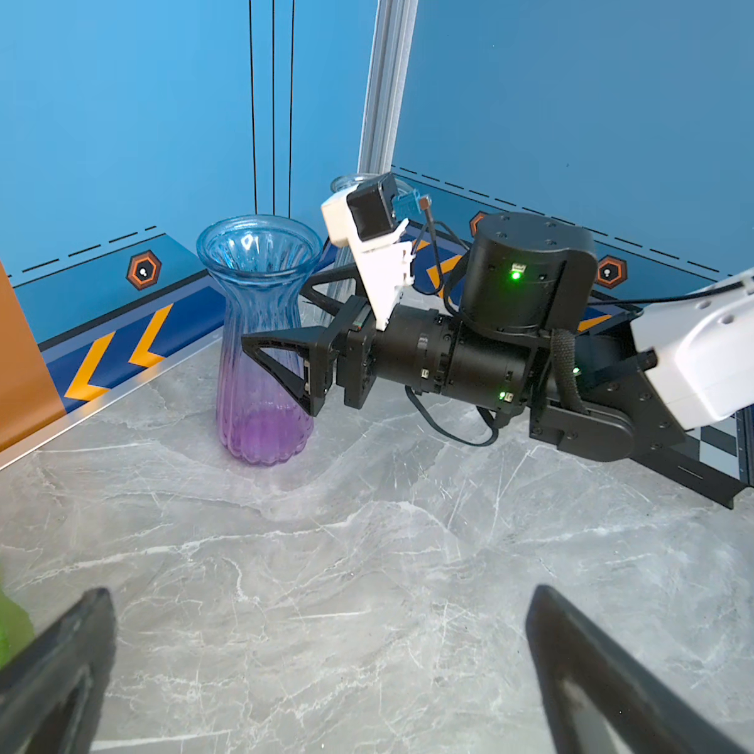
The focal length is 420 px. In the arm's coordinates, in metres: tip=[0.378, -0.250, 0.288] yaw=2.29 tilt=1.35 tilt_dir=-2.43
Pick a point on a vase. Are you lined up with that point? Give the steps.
Vase: pixel (260, 252)
Going straight down, the gripper lands: below the picture
Error right in the picture ~ -0.046 m
Error up in the picture ~ 0.302 m
Picture right, in the arm's axes = (cos(yaw), sin(yaw)) = (cos(2.29), sin(2.29)) = (-0.659, 0.752)
Picture up, in the arm's axes = (-sin(yaw), cos(yaw)) = (-0.752, -0.659)
Move = error right * picture right + error up * picture up = -0.046 * (-0.659, 0.752) + 0.302 * (-0.752, -0.659) = (-0.197, -0.234) m
New position = tip + move = (0.378, -0.250) + (-0.197, -0.234) = (0.181, -0.484) m
Distance to move = sqrt((-0.197)**2 + (-0.234)**2) = 0.306 m
Lined up (within 0.02 m)? 0.306 >= 0.02, so no
